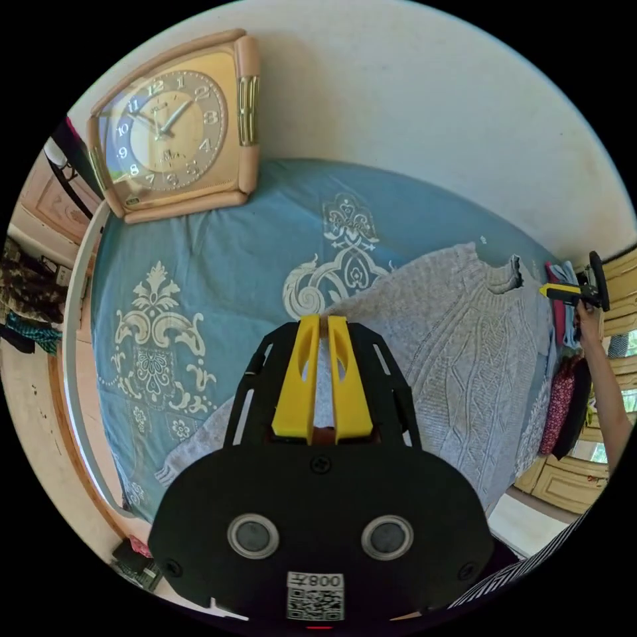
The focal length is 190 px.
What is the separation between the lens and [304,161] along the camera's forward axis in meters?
0.300

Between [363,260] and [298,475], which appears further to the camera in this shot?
[363,260]

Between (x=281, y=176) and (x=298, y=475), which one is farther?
(x=281, y=176)

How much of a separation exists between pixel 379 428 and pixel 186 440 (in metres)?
0.333

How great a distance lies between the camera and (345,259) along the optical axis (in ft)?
0.934

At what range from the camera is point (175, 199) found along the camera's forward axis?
9.20 inches

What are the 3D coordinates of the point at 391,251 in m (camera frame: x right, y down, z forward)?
(0.120, -0.127, 0.296)

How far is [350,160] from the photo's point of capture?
1.024 ft

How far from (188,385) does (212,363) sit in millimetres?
59

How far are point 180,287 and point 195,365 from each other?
5.07 inches

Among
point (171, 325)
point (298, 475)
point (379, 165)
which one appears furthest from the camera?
point (379, 165)

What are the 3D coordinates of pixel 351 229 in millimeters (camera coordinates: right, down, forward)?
(49, -160, 290)

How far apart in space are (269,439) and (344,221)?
0.324 meters

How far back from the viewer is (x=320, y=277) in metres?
0.277

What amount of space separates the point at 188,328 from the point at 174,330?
3.0cm

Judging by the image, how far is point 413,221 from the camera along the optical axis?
311 millimetres

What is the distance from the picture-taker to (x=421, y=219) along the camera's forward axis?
315mm

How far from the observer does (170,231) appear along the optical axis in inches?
10.00

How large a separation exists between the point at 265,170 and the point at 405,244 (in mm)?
311

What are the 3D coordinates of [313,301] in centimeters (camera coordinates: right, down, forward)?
(-1.3, -3.4, 27.1)

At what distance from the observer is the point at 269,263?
0.270 metres

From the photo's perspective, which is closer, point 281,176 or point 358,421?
point 358,421

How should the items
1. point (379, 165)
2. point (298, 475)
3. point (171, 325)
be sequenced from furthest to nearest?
point (379, 165)
point (171, 325)
point (298, 475)
